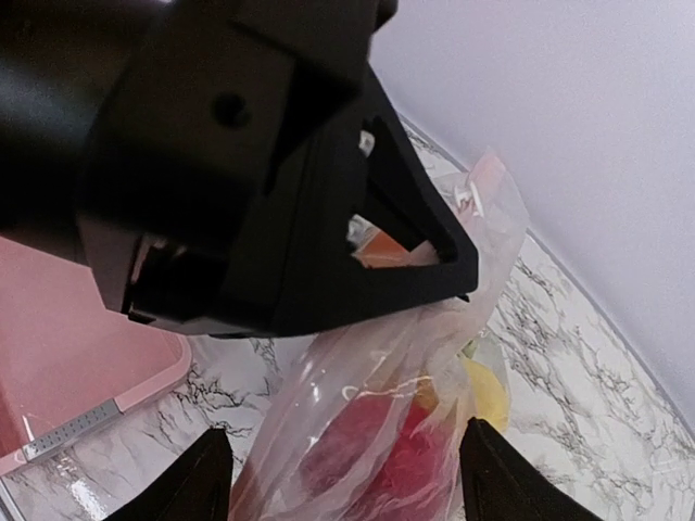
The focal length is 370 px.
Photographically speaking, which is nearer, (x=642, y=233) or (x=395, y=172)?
(x=395, y=172)

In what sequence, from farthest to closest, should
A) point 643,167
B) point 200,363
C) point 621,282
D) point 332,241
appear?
point 621,282
point 643,167
point 200,363
point 332,241

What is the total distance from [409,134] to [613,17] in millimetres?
369

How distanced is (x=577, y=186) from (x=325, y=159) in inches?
22.10

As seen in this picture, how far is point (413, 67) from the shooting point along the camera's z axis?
57.6 centimetres

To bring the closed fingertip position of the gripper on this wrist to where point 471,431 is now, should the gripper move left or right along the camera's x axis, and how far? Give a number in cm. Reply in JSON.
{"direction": "right", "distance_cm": 3.1}

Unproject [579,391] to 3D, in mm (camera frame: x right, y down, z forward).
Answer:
(323, 180, 410)

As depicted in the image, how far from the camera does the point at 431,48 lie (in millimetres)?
533

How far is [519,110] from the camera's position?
49.0cm

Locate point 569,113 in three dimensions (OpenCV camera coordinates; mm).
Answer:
(329, -206, 438)

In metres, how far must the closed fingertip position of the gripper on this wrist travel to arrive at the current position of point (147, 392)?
0.176

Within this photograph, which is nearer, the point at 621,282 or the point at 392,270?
the point at 392,270

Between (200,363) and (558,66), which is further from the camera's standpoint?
(558,66)

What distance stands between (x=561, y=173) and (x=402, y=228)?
0.512 m

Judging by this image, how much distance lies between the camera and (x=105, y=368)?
27.4 centimetres

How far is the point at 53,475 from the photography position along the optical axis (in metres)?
0.209

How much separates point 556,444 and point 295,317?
0.458 meters

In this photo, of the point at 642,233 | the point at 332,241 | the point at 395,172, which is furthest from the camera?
the point at 642,233

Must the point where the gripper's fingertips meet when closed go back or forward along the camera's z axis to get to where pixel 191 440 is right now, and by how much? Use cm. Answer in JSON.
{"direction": "forward", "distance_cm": 17.5}

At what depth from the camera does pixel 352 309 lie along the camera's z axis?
6.7 cm

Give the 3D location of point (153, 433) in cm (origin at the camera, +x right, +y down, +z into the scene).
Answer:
(-15.5, 14.7, 26.2)

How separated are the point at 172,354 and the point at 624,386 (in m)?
0.618

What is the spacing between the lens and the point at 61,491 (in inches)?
8.09

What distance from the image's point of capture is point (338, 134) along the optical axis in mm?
67

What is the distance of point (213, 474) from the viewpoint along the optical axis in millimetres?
71

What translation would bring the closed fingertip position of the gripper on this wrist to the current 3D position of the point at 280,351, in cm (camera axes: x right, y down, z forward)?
(-5.7, 3.5, 24.3)

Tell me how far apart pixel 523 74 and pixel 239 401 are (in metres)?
0.553
